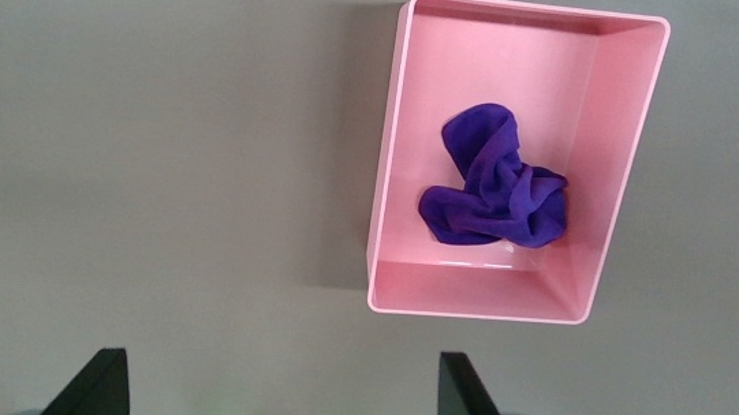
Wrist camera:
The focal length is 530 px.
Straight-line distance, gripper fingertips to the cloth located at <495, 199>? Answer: Roughly 42.5 centimeters.
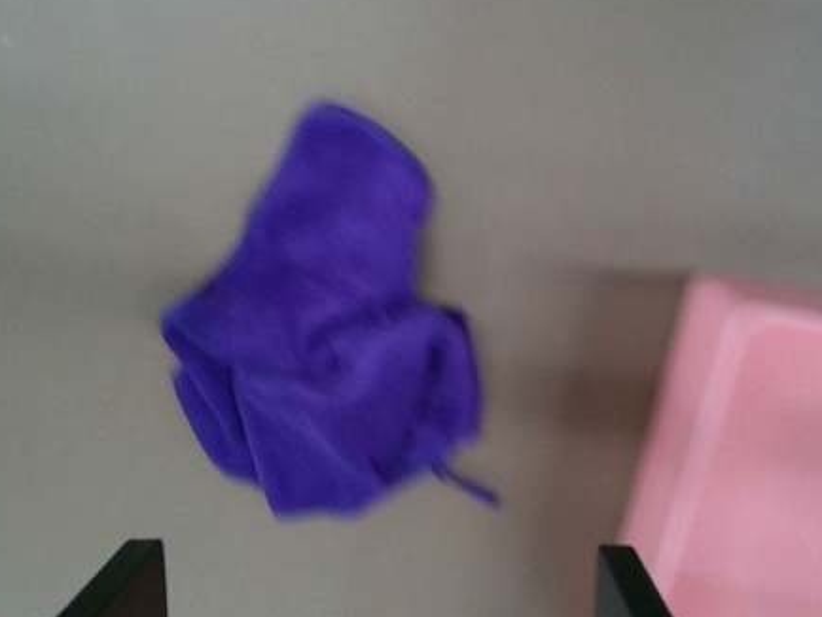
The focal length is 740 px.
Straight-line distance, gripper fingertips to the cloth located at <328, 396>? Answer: Roughly 24.6 centimeters.
